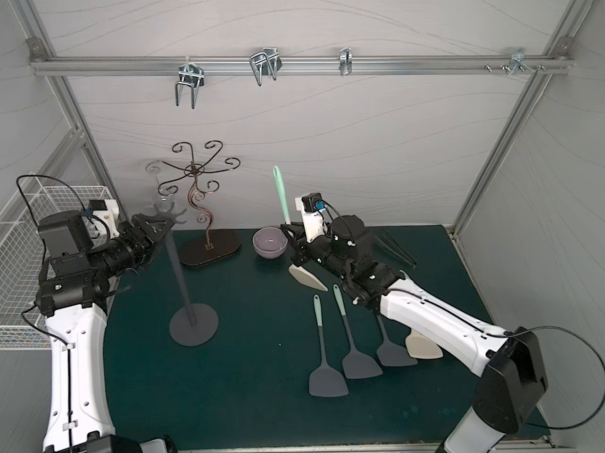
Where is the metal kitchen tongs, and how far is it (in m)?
(413, 263), 1.143 m
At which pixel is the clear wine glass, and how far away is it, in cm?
(153, 167), 93.7 cm
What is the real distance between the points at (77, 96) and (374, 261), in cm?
86.5
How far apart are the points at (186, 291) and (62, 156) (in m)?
0.446
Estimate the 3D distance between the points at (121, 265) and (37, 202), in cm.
33.2
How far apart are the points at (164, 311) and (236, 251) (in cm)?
29.4
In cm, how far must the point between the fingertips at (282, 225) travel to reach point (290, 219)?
2.7
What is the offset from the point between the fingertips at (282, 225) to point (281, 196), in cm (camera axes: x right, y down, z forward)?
-0.3, -5.8, -4.3
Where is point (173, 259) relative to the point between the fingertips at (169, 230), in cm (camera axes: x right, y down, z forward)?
-1.6, 5.8, 7.8
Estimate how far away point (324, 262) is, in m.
0.665
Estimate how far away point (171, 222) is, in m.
0.666
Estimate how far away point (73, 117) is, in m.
0.910
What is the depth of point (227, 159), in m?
0.935
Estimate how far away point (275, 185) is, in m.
0.715
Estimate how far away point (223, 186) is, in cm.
88.4
